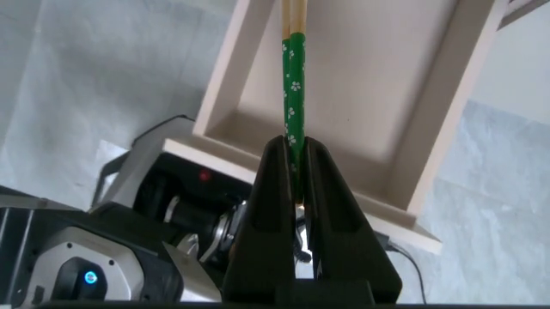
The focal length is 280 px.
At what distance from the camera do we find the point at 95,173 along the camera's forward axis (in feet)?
3.48

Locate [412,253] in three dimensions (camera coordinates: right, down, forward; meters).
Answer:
(0.463, 0.334, 0.933)

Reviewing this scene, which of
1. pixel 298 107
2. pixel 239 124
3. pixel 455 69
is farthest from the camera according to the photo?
pixel 239 124

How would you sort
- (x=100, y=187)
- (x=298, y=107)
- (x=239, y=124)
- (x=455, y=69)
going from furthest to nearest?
(x=100, y=187), (x=239, y=124), (x=455, y=69), (x=298, y=107)

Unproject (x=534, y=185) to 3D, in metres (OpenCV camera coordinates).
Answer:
(0.801, 0.099, 0.854)

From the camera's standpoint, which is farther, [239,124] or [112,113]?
[112,113]

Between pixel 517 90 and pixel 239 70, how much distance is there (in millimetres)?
603

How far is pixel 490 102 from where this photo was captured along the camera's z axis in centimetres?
73.2

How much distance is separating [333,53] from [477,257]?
0.85m

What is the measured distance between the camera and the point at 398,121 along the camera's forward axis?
54.3cm

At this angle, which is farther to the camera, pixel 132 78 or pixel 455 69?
pixel 132 78

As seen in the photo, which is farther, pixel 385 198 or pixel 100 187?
pixel 100 187

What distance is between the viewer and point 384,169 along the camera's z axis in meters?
0.55

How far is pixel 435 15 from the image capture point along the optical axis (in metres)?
0.52

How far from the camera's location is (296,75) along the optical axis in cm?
13.3

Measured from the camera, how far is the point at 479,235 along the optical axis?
0.90 metres

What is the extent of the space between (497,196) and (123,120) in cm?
127.6

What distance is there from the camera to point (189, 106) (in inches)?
38.28

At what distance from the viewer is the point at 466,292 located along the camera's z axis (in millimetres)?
926

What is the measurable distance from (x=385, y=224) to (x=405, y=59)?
0.33 metres

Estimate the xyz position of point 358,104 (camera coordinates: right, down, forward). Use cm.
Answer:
(16.7, -9.6, 54.8)

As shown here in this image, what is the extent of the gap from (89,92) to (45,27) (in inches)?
10.86

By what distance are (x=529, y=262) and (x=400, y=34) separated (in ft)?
2.89
